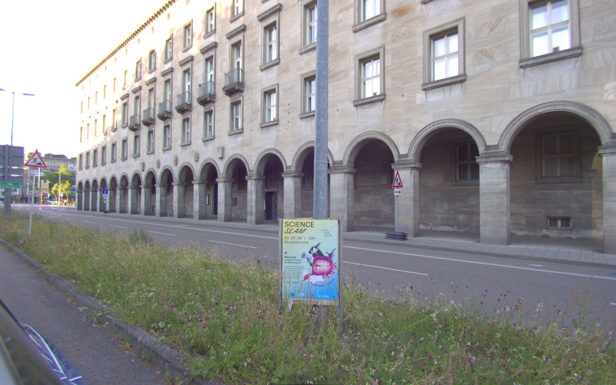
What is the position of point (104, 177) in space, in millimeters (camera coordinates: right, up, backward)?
(-26422, 1726, -42473)

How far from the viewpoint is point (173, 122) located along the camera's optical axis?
29.8 m

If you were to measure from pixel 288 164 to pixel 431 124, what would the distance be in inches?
344

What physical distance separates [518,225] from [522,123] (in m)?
5.18

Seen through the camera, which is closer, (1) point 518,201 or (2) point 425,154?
(1) point 518,201

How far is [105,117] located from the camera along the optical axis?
143ft

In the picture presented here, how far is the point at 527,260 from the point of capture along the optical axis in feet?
31.9

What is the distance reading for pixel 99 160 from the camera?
4404 centimetres

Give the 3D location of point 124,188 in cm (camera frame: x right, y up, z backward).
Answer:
(-2187, 36, -3905)

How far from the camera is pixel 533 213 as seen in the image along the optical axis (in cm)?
1426

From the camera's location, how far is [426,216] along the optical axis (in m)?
17.4

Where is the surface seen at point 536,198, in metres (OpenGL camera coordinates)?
(10.33, -0.31, -14.19)

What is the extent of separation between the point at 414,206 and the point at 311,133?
7.27 metres

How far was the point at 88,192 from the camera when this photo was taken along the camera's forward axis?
46.4 m

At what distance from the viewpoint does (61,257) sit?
6287mm

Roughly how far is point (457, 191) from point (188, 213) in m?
27.2

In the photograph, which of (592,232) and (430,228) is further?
(430,228)

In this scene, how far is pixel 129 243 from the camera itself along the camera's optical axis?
9.14 metres

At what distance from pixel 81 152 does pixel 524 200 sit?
189ft

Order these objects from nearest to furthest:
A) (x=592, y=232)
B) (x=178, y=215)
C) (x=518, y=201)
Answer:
(x=592, y=232), (x=518, y=201), (x=178, y=215)

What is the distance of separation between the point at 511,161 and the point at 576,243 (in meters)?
3.88

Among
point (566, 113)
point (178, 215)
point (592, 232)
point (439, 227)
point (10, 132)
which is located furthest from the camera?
point (178, 215)

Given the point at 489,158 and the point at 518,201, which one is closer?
the point at 489,158
